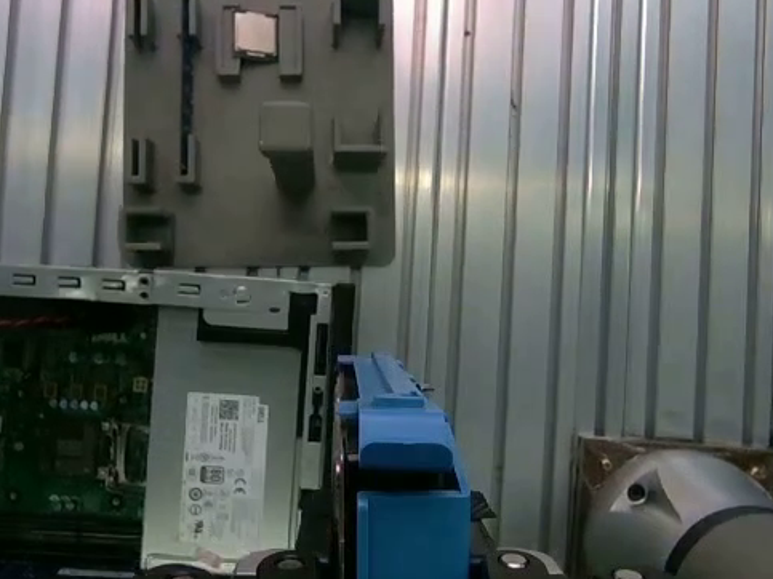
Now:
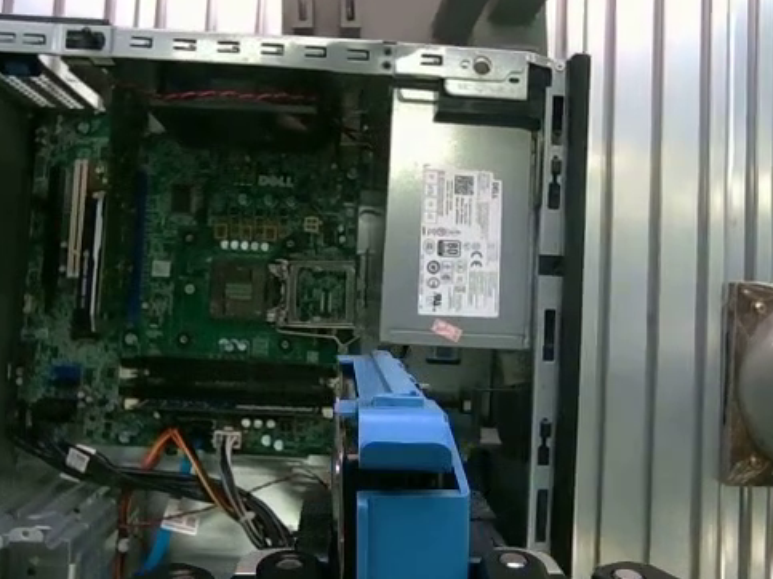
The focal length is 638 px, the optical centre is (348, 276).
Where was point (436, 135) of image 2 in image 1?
[200, 356]
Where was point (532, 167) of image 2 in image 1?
[298, 394]
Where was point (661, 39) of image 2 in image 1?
[516, 183]
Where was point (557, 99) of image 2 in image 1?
[322, 327]
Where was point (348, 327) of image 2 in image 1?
hidden
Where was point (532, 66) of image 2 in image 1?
[293, 295]
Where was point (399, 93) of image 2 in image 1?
[164, 313]
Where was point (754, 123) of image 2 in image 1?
[609, 270]
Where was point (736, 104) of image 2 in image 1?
[592, 251]
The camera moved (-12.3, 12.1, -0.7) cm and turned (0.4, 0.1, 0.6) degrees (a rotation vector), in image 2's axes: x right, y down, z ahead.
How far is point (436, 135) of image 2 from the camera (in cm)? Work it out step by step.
Match in image 1: (200, 356)
Lens distortion: small
With the camera's turn undone = (200, 356) rotated by (-0.4, -0.1, -0.6) degrees = (200, 362)
Parallax in x = 200 - 436 = -236 px
Pixels from centre = 200 - 348 = -148 px
Depth = (focal length * move right - pixels from centre * move ahead) / parallax = (638 * (-12.3) - (-148) * (-0.7)) / (-236) = (-7847.4 - 103.6) / (-236) = -7951 / (-236) = 33.7 cm
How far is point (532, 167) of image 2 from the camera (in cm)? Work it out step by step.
Match in image 1: (298, 394)
Lens distortion: small
With the camera's turn undone = (298, 394) rotated by (-0.4, -0.1, -0.6) degrees = (298, 399)
Parallax in x = 298 - 532 = -234 px
Pixels from centre = 298 - 348 = -50 px
Depth = (focal length * move right - pixels from centre * move ahead) / parallax = (638 * (-12.3) - (-50) * (-0.7)) / (-234) = (-7847.4 - 35) / (-234) = -7882.4 / (-234) = 33.7 cm
